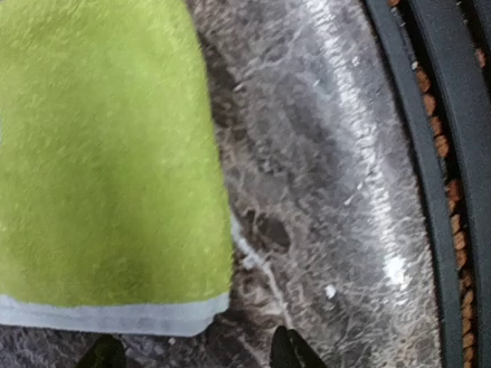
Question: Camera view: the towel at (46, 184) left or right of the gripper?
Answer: Left for the towel at (46, 184).

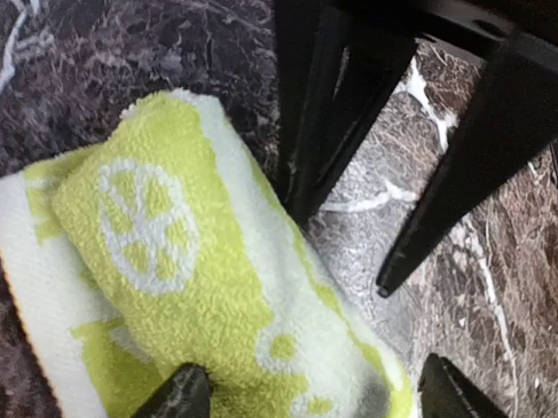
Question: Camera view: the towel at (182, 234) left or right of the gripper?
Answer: Left for the towel at (182, 234).

